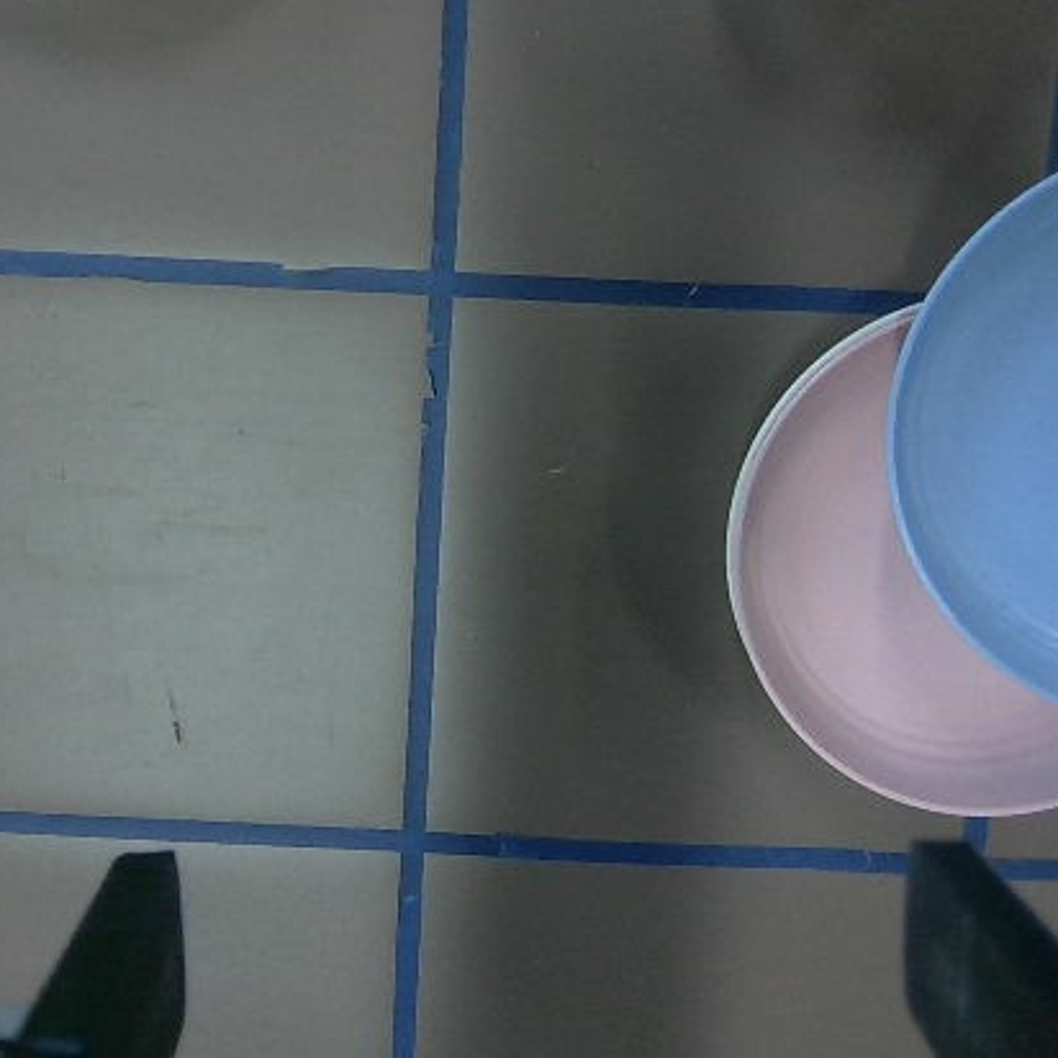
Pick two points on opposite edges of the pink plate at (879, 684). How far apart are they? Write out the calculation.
Physical size: about 19.4 cm
Edges: (783, 398), (1025, 813)
Size in pixels = sqrt((1025 - 783)^2 + (813 - 398)^2) = 480 px
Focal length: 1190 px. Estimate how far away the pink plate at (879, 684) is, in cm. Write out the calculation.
Distance from the camera = focal length * physical size / size in pixels = 1190 * 19.4 / 480 = 48.1 cm
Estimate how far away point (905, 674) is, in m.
0.495
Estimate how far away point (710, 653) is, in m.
0.504
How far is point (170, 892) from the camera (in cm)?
14.4
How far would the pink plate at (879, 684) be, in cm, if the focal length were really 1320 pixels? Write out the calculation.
Distance from the camera = focal length * physical size / size in pixels = 1320 * 19.4 / 480 = 53.3 cm
